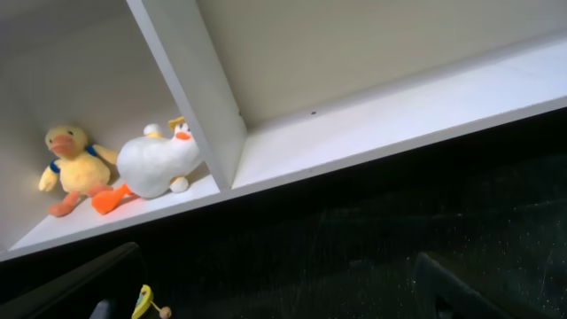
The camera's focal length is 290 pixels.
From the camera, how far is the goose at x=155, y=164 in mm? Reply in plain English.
Measured from the camera, the goose at x=155, y=164 is 322 mm away.
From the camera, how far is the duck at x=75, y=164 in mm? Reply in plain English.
Measured from the camera, the duck at x=75, y=164 is 412 mm away.
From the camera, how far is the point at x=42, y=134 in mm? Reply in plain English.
Measured from the camera, the point at x=42, y=134 is 437 mm away.
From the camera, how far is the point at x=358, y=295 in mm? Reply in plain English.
Measured from the camera, the point at x=358, y=295 is 247 mm away.
